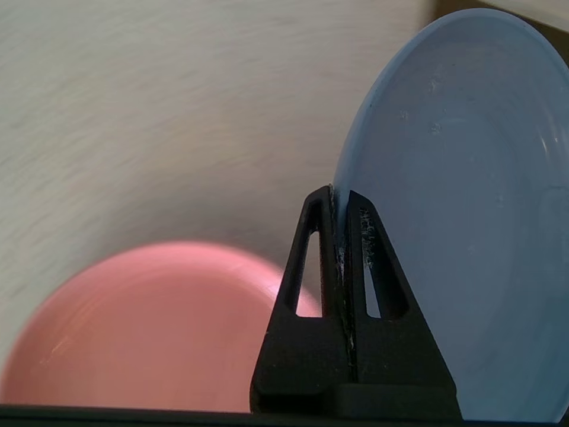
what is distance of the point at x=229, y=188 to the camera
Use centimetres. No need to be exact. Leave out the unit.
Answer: 26
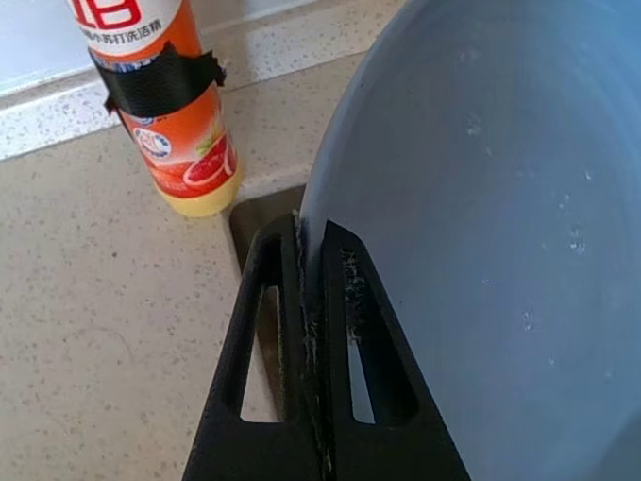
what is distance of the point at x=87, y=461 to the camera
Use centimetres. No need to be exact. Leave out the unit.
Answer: 30
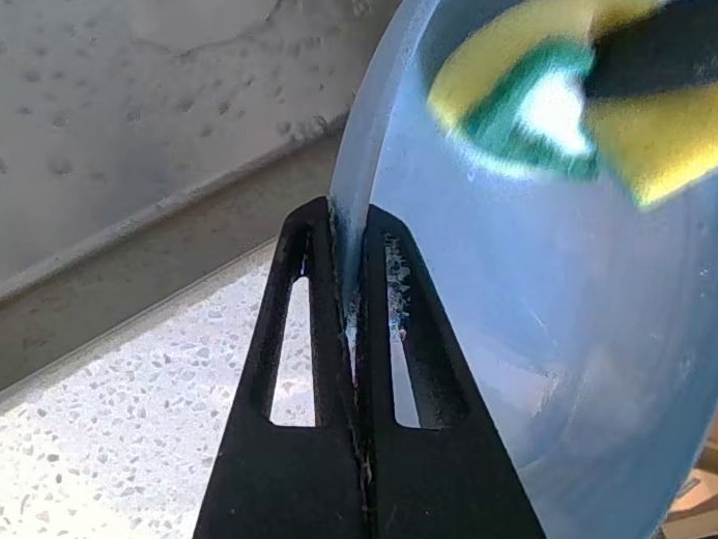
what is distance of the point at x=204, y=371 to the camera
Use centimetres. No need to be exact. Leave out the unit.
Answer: 28
